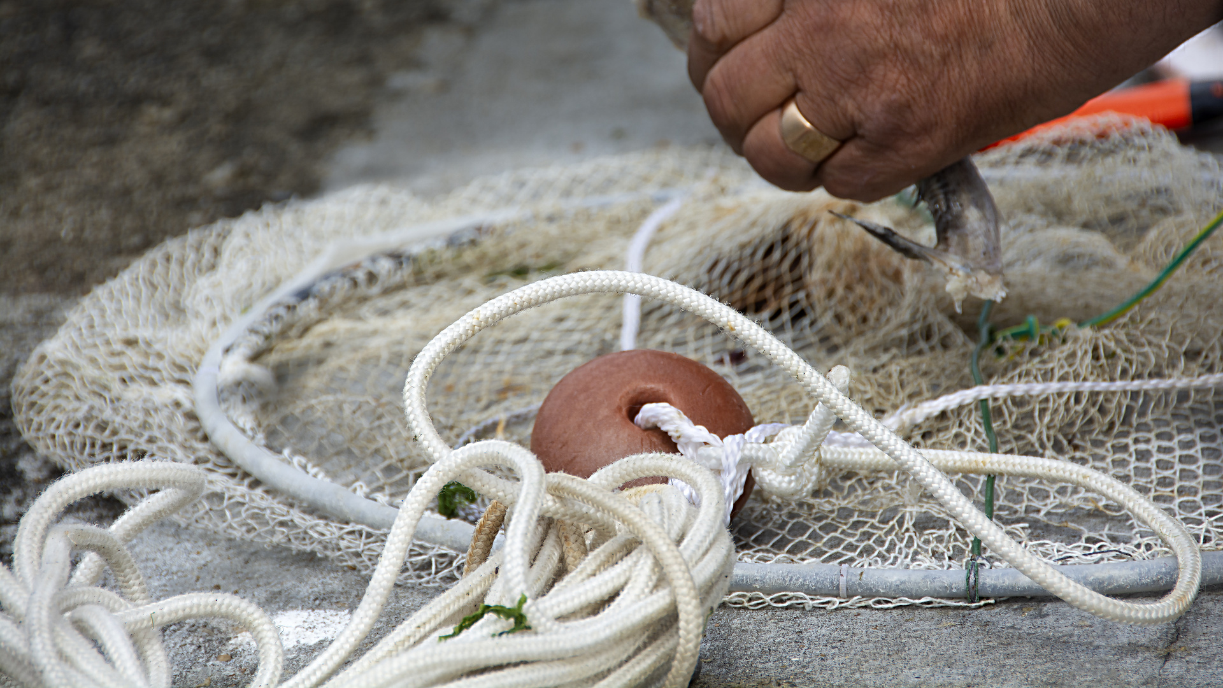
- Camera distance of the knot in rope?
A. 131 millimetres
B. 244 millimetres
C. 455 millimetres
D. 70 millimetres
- C
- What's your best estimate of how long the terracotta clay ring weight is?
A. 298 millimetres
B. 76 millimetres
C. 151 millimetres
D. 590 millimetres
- B
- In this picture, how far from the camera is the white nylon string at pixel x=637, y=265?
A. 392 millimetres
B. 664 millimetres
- B
